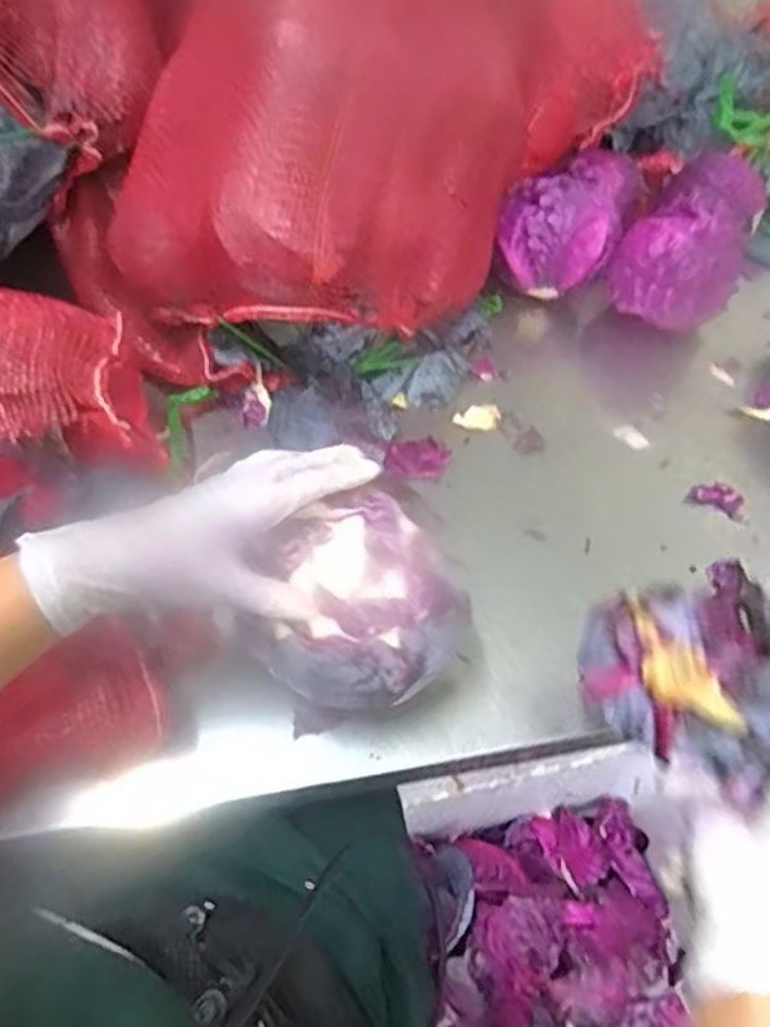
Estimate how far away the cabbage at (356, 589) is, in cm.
46.8
